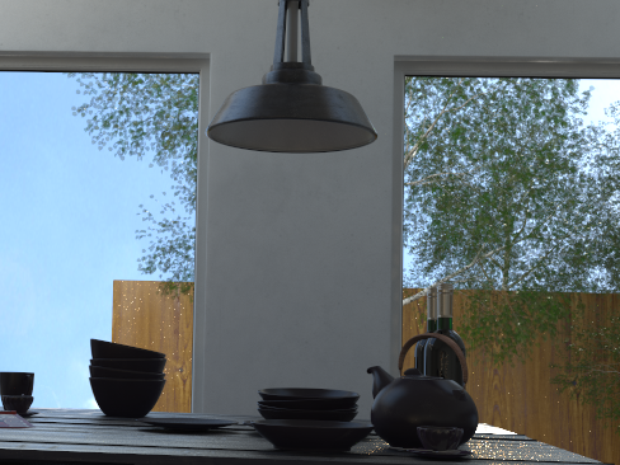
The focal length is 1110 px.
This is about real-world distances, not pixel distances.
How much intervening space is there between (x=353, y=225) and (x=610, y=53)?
1152 mm

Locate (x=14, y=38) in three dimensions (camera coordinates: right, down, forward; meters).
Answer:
(-1.14, -0.75, 4.27)

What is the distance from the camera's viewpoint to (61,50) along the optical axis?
427 centimetres

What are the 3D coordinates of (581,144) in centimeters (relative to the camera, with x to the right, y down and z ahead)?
(102, -33, 430)

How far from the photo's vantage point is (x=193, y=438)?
2.24 m

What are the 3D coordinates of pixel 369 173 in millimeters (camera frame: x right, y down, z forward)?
(219, -219, 4212)

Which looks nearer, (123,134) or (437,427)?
(437,427)

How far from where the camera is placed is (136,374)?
9.67 feet

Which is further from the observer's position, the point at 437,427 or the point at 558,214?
the point at 558,214

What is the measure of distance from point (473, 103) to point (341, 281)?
0.86m

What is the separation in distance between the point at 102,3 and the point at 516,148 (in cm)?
167

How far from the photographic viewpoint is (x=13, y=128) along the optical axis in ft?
14.2

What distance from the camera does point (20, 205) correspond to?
4.29m

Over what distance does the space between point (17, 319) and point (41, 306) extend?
0.35 ft

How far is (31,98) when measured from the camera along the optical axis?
434cm

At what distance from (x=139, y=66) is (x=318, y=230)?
0.95 meters

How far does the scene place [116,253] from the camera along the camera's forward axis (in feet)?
14.0

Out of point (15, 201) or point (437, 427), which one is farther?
point (15, 201)

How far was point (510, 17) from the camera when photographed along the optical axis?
4283 millimetres

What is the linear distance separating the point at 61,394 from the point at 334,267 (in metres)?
1.16

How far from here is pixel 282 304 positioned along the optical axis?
4154 millimetres
